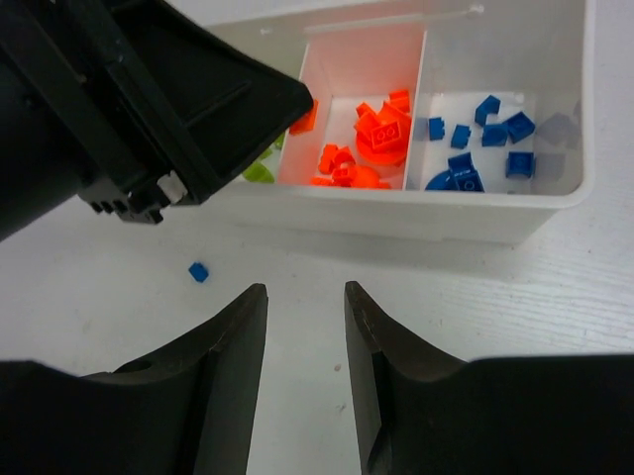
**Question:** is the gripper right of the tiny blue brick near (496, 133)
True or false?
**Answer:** false

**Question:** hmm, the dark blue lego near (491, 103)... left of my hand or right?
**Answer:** right

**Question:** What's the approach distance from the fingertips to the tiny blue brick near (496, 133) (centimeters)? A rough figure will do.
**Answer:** 15 centimeters

